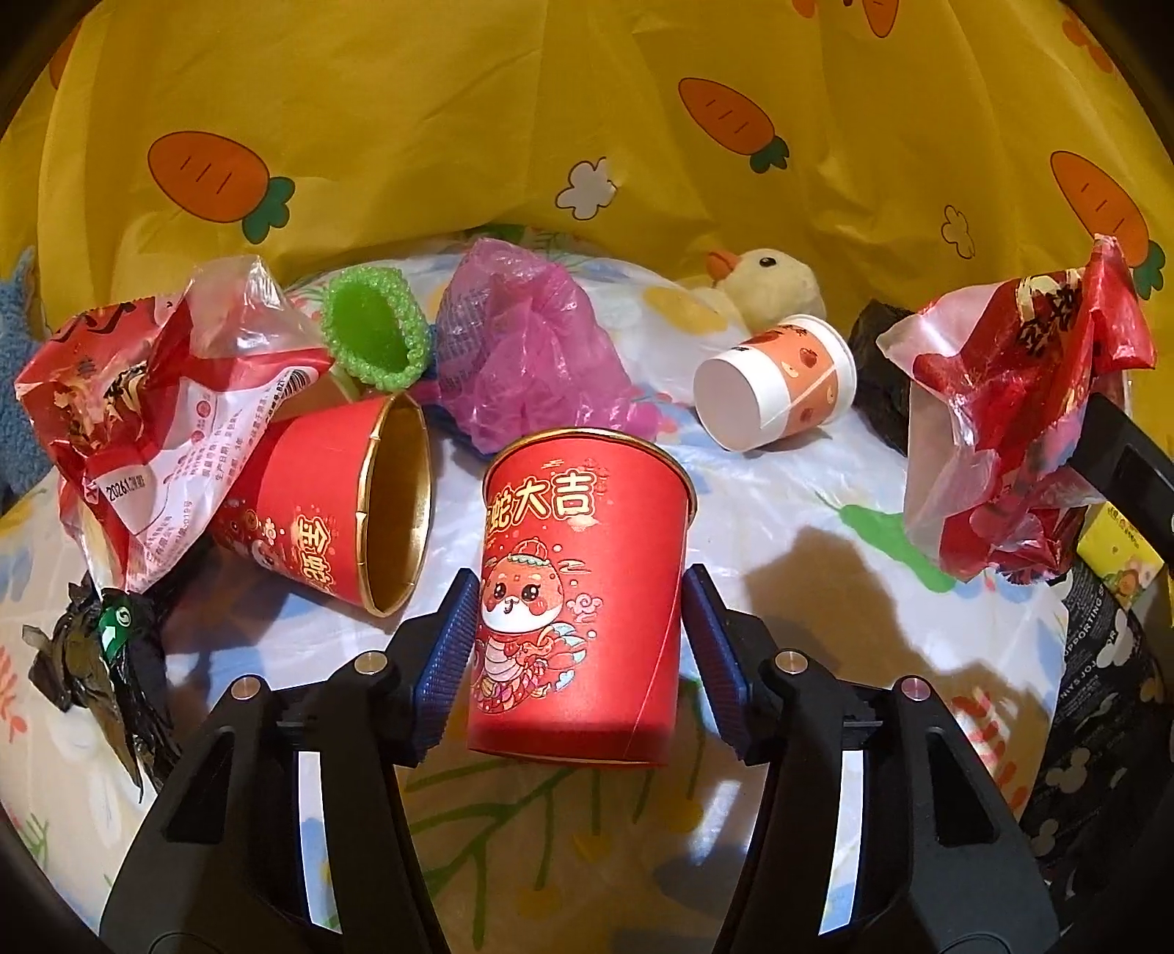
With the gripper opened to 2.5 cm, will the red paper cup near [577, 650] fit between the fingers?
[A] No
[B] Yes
[A]
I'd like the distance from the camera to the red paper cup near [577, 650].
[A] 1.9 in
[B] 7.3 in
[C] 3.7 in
[C]
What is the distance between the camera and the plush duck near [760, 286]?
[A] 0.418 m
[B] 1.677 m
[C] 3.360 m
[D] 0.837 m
[A]
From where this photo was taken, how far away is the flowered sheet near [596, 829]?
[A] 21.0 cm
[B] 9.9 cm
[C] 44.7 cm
[B]
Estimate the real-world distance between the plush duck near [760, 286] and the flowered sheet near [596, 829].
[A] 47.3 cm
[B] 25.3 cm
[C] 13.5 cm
[A]
